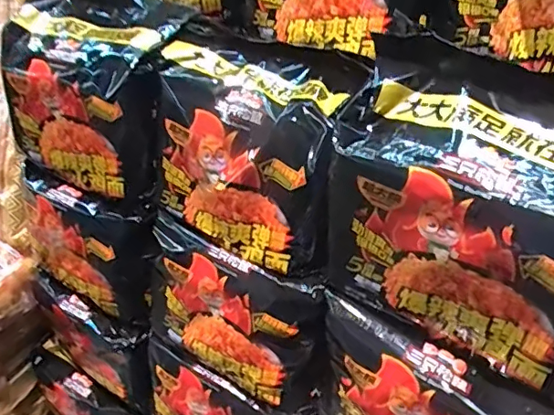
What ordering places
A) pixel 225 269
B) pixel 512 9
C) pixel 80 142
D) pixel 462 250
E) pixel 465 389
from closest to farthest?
pixel 462 250 < pixel 465 389 < pixel 512 9 < pixel 225 269 < pixel 80 142

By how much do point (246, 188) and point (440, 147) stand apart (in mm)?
173

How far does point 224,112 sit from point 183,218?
0.392 feet

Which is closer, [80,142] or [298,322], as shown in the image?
[298,322]

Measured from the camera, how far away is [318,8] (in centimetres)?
50.0

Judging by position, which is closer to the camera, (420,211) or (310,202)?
(420,211)

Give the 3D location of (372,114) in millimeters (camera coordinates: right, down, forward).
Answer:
(66, -64, 360)

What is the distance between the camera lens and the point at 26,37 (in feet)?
1.870

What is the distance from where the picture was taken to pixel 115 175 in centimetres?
53.2

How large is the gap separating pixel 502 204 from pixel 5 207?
615 mm

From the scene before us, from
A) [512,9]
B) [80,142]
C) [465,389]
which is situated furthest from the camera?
[80,142]

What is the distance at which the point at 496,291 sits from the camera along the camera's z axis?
321mm

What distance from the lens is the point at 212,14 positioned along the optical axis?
59.1cm

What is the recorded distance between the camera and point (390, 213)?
351mm

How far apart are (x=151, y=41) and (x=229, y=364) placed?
0.312 m

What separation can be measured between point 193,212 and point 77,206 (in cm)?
15.3

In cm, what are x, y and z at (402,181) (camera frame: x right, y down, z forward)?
(8.0, -1.7, 33.3)

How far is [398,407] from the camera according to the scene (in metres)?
0.385

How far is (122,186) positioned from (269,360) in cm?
23.1

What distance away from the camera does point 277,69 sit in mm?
465

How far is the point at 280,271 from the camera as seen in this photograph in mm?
452

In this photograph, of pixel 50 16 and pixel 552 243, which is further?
pixel 50 16

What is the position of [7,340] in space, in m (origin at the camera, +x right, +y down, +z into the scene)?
(-0.360, 0.178, 0.704)
